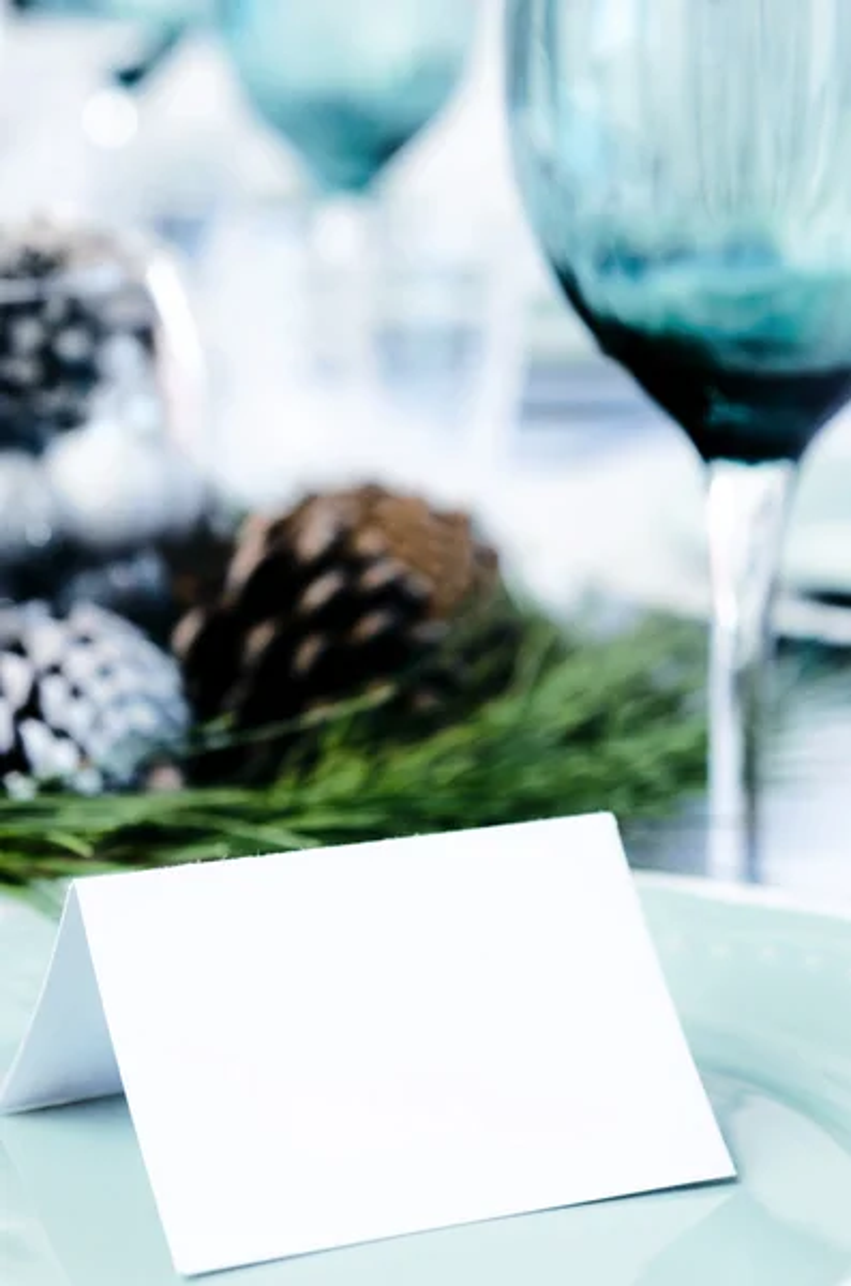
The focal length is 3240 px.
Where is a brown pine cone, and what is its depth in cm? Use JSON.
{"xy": [333, 607], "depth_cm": 69.4}
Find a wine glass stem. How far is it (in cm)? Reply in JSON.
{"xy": [742, 650], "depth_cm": 57.4}
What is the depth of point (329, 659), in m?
0.68
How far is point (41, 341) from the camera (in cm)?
75.5
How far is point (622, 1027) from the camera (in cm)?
44.8
